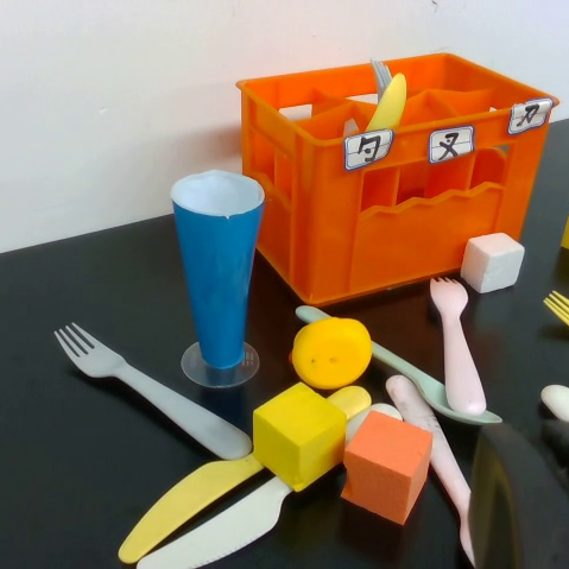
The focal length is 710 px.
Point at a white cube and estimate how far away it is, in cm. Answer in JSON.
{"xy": [493, 259], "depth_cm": 53.5}
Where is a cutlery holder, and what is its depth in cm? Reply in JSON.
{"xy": [387, 223], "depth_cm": 51.9}
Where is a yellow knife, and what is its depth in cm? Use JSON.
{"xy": [215, 479], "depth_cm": 38.9}
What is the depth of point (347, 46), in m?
0.654
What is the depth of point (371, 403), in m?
0.447
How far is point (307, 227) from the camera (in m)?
0.506
